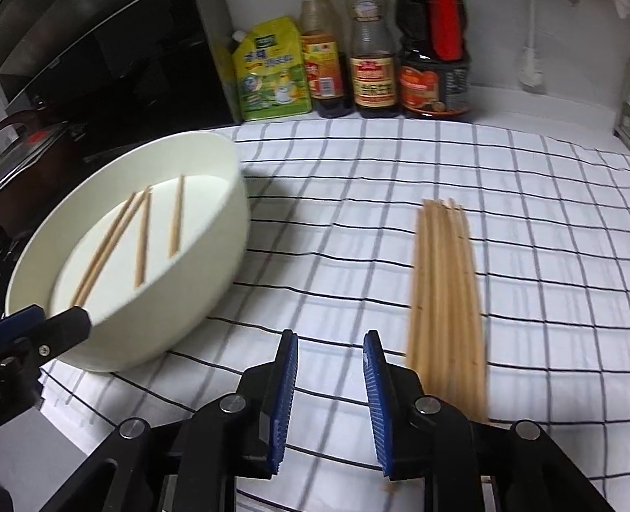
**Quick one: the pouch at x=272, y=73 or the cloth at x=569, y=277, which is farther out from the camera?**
The pouch is the more distant one.

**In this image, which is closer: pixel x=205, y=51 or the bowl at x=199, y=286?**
The bowl at x=199, y=286, by the look of it.

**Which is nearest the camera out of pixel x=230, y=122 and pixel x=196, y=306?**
Pixel x=196, y=306 is the nearer one.

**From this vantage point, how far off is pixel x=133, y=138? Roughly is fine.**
Looks like 62 centimeters.

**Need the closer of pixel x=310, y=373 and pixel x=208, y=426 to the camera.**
Pixel x=208, y=426 sits closer.

